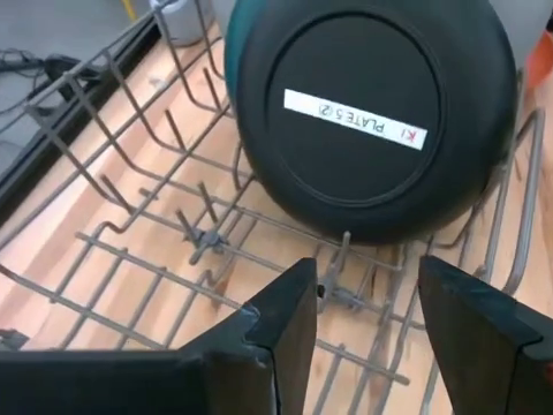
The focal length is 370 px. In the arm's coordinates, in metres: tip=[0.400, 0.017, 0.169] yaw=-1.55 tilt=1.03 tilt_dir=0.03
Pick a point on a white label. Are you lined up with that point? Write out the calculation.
White label: pixel (311, 105)
Where the gripper would land if lowered straight down: (354, 407)
Gap right in the image ~ -0.027 m
Gap up in the image ~ 0.153 m
Image right, in the arm's axes = (cos(yaw), sin(yaw)) = (cos(-1.55), sin(-1.55)) = (0.021, -1.000)
Image up, in the arm's axes = (-sin(yaw), cos(yaw)) = (1.000, 0.021)
Move = gap right * image right + gap up * image up = -0.027 * (0.021, -1.000) + 0.153 * (1.000, 0.021) = (0.152, 0.030) m
Goal = tip + move = (0.400, 0.017) + (0.152, 0.030) = (0.552, 0.047) m
Distance to move = sqrt(0.152**2 + 0.030**2) = 0.155 m
Lined up (within 0.02 m)? 0.155 >= 0.02, so no
